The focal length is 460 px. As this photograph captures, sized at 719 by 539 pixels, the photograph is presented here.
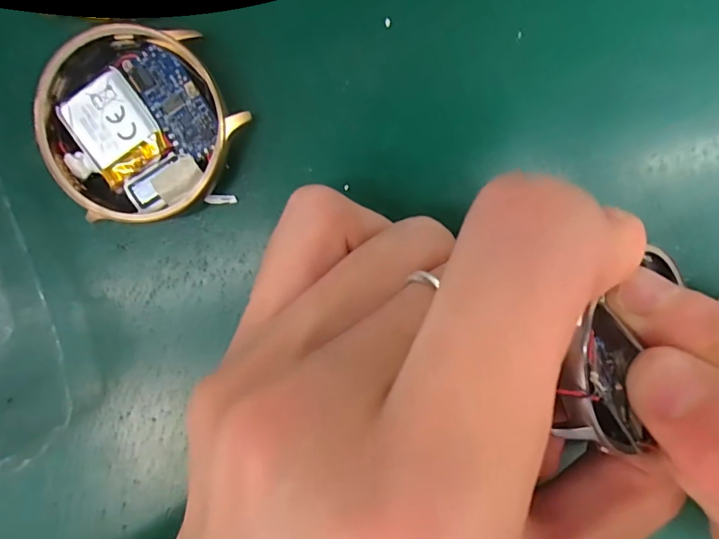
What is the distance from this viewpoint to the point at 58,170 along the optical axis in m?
0.109

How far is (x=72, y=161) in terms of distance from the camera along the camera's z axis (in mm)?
112

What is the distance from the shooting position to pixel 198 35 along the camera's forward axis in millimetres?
109

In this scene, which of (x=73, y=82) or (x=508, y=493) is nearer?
(x=508, y=493)

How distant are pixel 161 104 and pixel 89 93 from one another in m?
0.017

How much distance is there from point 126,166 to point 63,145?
0.016 m

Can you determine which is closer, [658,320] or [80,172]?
[658,320]

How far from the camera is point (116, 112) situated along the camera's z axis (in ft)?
0.359

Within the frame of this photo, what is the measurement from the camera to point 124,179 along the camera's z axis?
0.368 feet

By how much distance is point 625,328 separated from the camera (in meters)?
0.092

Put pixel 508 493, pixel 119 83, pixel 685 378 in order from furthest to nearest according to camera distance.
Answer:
pixel 119 83, pixel 685 378, pixel 508 493

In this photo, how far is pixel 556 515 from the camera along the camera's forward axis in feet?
0.298

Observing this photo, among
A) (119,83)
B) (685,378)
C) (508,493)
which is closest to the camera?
(508,493)

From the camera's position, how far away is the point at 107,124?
110mm

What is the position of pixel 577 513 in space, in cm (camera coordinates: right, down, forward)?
(4.3, 4.9, 9.2)

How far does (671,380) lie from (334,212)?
6.8 cm

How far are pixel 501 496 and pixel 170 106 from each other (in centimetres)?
10.5

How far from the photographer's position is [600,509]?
93mm

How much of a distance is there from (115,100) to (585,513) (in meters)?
0.137

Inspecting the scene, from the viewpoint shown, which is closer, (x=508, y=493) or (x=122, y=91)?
(x=508, y=493)

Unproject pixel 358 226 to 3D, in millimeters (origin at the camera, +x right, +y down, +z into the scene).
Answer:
(0, -9, 98)

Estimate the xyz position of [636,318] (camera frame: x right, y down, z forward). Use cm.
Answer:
(5.5, 1.0, 9.2)

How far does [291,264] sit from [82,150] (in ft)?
0.208
